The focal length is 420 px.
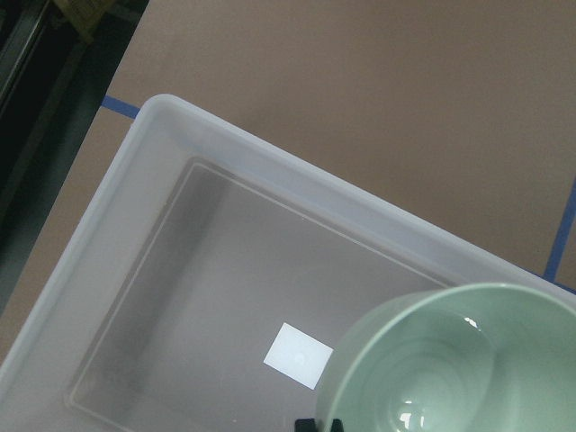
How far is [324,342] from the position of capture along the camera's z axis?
33.4cm

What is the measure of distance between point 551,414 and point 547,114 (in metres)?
0.26

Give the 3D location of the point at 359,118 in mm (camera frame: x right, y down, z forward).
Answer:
(60, -84, 352)

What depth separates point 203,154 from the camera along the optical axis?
340mm

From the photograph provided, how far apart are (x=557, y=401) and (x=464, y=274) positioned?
0.453ft

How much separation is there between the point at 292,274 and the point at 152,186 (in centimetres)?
12.8

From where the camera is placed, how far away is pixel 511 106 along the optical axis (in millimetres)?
360

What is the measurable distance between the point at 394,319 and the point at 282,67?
0.25 m

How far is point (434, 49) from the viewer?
36.0 cm

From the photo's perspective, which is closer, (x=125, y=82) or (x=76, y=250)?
(x=76, y=250)

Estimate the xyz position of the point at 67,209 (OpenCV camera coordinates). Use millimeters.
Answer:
(-176, -7, 334)

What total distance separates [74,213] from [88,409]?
15.2cm

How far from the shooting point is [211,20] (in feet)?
1.16

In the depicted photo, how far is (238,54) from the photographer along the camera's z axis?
351 millimetres

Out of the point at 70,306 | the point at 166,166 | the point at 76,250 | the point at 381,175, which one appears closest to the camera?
the point at 76,250

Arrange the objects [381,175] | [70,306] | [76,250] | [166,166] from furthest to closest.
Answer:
1. [381,175]
2. [166,166]
3. [70,306]
4. [76,250]

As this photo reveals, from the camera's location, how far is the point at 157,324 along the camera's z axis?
328 millimetres

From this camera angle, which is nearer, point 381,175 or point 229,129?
point 229,129

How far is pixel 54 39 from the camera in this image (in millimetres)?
1095

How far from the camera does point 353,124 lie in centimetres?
35.1

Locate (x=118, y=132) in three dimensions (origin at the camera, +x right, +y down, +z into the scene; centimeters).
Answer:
(-13.8, -7.0, 34.0)

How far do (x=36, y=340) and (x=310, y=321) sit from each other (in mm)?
189
